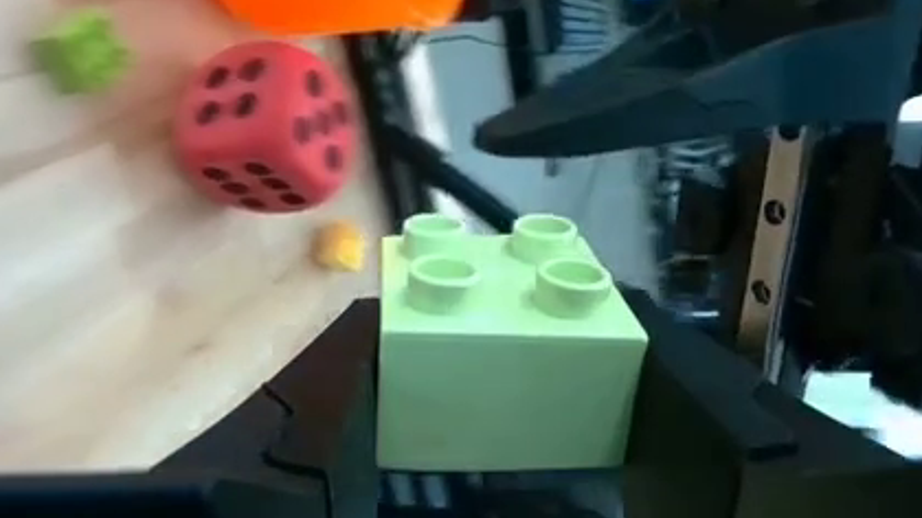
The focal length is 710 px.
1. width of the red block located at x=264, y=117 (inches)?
Maybe 4.3 inches.
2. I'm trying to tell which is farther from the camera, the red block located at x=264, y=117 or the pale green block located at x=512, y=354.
The red block lies farther out.
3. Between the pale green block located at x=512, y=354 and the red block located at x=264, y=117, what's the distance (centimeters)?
Around 32.9 centimeters.
